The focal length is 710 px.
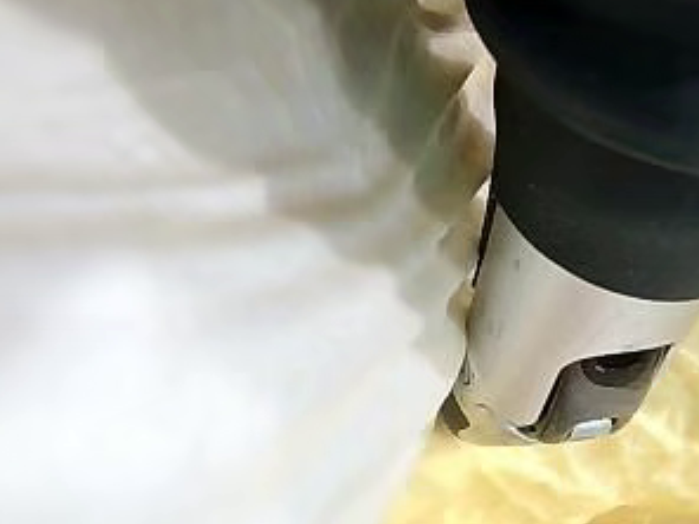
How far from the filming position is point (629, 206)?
2.73 inches

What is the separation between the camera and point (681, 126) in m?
0.06

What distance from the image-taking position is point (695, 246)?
0.226 feet

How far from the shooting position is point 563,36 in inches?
2.49

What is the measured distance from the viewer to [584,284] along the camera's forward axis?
74 mm

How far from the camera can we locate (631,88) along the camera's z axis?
60 millimetres
